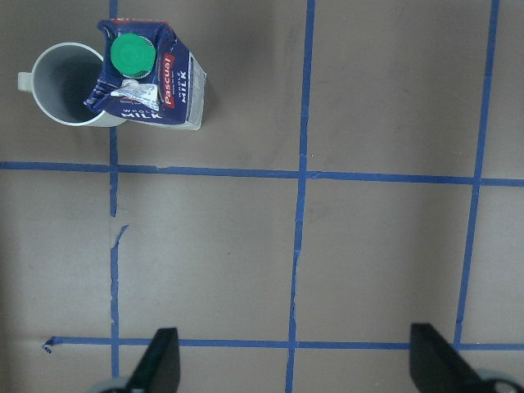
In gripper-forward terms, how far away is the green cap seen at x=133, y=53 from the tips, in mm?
roughly 142 millimeters

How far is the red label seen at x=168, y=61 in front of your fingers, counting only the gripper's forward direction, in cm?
roughly 16.2 centimeters

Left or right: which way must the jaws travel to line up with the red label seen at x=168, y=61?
left

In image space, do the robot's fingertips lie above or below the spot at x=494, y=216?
below

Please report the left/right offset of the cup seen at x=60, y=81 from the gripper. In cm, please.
left: 24.2 centimeters

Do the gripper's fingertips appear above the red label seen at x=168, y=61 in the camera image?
no

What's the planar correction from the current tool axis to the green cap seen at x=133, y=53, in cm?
left: 11.1 centimeters, up: 15.5 centimeters

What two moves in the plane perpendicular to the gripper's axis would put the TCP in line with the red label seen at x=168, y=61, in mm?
left: 90 millimeters, up: 154 millimeters

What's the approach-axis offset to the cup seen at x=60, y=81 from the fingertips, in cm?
roughly 28.2 centimeters

